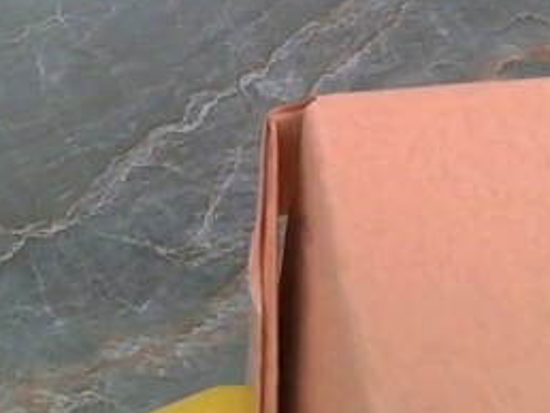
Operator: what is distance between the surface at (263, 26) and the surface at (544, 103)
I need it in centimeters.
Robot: 12.7
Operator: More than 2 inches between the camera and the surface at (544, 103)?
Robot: yes
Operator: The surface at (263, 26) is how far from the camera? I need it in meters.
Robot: 0.185
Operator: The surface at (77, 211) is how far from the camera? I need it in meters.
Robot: 0.168
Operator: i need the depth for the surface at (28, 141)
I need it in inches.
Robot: 6.8
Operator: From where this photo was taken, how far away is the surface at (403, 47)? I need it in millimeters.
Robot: 186
